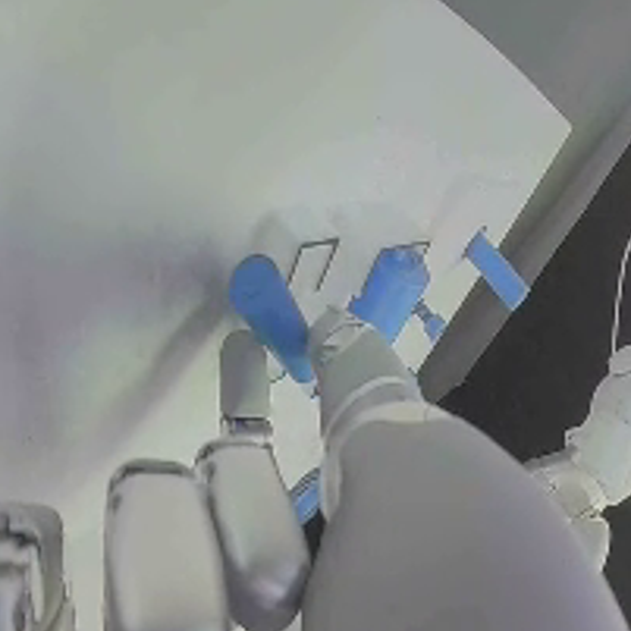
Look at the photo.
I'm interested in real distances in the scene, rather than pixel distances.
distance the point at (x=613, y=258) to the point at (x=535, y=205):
36.5 centimeters
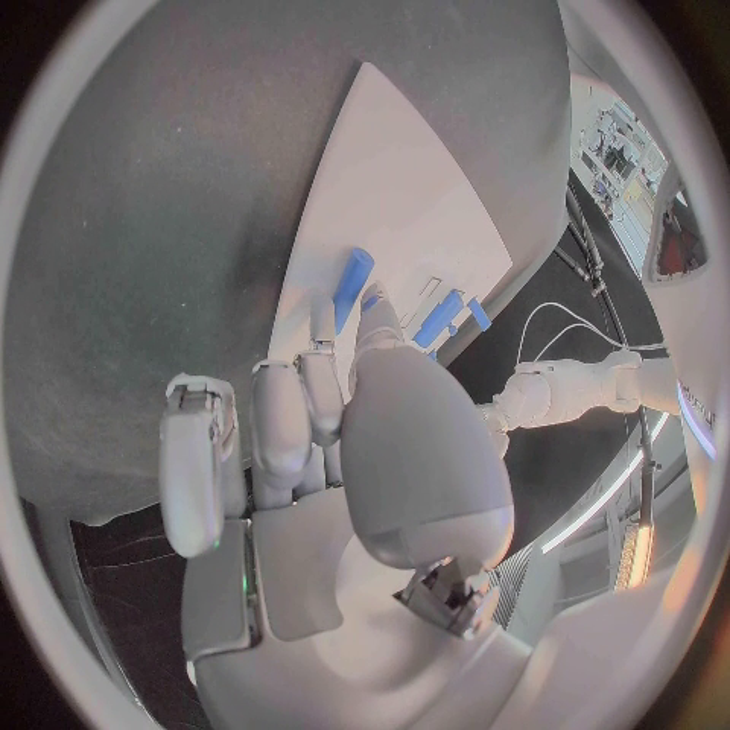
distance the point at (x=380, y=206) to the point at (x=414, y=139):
3.3 centimeters
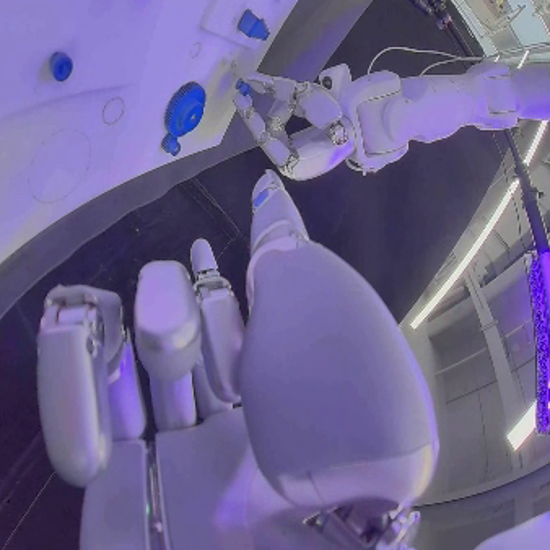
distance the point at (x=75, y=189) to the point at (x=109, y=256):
58.5 centimeters
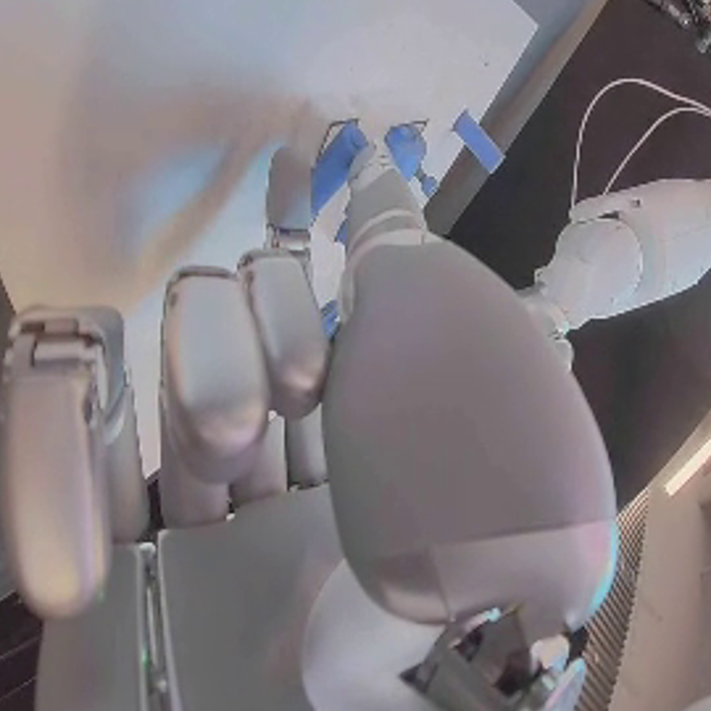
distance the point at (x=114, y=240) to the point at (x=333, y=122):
8.4 centimeters
